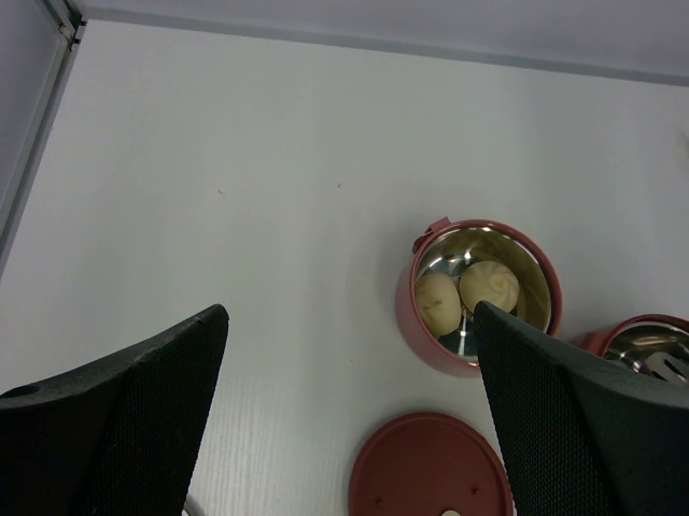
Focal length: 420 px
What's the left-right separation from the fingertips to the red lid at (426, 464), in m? 0.071 m to the right
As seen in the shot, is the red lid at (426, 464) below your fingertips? yes
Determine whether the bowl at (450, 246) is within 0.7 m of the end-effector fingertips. yes
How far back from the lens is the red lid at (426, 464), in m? around 0.381 m
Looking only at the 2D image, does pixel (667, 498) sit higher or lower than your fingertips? lower
